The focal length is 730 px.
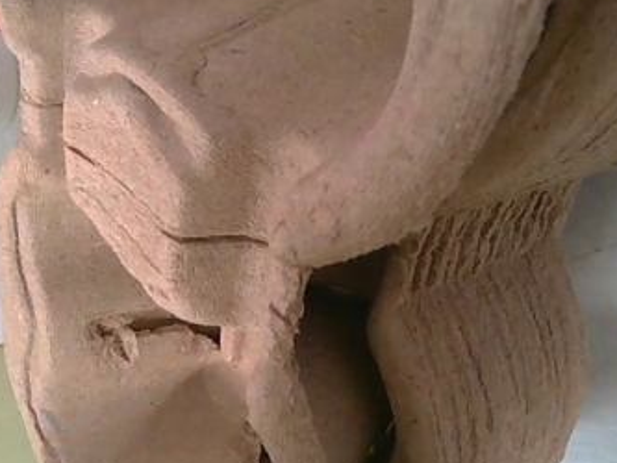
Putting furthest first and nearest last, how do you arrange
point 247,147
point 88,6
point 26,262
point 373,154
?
1. point 26,262
2. point 88,6
3. point 247,147
4. point 373,154

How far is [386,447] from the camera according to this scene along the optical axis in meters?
0.102

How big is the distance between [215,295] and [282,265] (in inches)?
0.79

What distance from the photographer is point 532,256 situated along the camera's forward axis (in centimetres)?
11.9

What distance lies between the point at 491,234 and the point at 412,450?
33mm

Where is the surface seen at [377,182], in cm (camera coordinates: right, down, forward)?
(0.6, -0.4, 6.4)

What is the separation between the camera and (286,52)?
9.6 centimetres

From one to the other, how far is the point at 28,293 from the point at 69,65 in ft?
0.184

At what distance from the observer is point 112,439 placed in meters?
0.171

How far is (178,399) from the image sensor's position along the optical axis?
0.584ft

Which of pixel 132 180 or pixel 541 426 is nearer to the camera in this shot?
pixel 132 180

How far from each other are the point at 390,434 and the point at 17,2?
0.087m

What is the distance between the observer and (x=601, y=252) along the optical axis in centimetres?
16.6

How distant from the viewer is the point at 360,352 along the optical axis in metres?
0.102

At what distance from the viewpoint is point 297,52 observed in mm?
97

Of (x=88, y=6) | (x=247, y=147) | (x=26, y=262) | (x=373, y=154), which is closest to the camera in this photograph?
(x=373, y=154)

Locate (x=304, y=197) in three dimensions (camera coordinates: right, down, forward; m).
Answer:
(0.000, -0.003, 0.071)

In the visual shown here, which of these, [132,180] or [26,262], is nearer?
[132,180]

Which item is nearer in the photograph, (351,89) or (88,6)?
(351,89)

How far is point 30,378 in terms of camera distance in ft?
0.533

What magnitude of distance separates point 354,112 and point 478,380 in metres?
0.042

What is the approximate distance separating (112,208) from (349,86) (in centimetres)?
3.7

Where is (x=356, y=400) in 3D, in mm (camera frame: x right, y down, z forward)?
(7, 23, 99)
